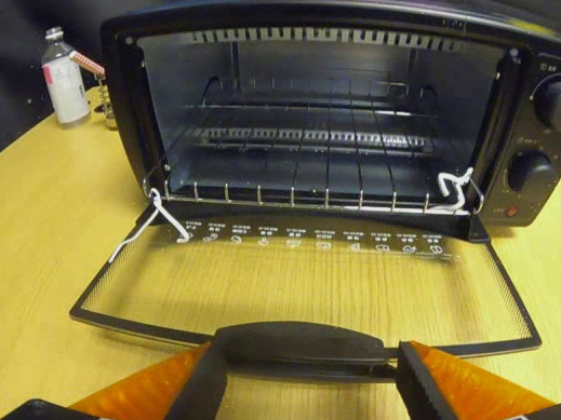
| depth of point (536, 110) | 17.4 centimetres |
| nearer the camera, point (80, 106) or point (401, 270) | Point (401, 270) |
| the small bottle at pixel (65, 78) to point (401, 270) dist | 55.7 centimetres |
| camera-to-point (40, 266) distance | 26.4 centimetres |
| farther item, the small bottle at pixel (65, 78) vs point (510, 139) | The small bottle at pixel (65, 78) |
